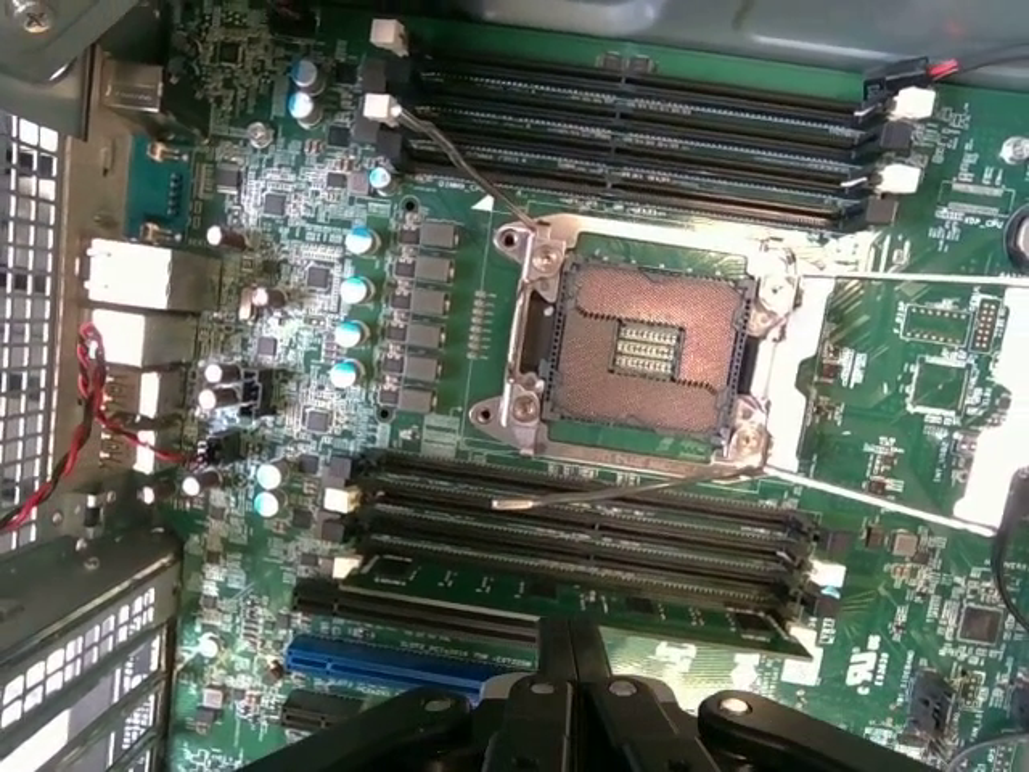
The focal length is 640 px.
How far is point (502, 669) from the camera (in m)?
0.21
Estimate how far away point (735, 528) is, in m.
0.20
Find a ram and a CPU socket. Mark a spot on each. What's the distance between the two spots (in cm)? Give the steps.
Ram: pixel (613, 599), depth ≈ 19.9 cm
CPU socket: pixel (643, 340), depth ≈ 20.0 cm
Offset across the image ≈ 8.2 cm
Depth offset = 20.0 - 19.9 = 0.1 cm
Straight-line distance = sqrt(offset across the image^2 + depth offset^2) = sqrt(8.2^2 + 0.1^2) = 8.2 cm
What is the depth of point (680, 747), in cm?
8.6
